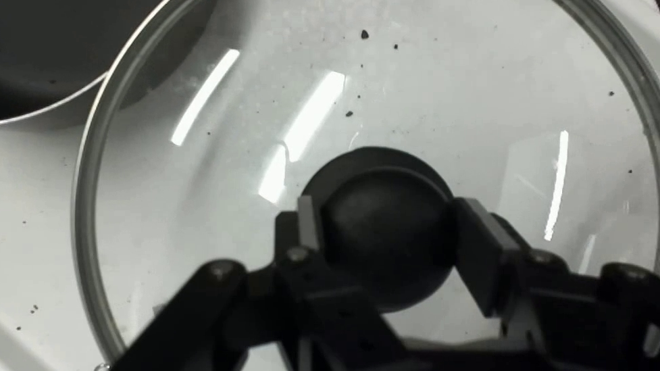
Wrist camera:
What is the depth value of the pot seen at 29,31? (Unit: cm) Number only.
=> 33.5
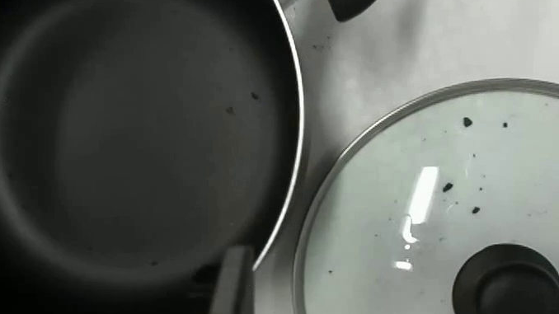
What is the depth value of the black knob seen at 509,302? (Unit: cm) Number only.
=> 34.1
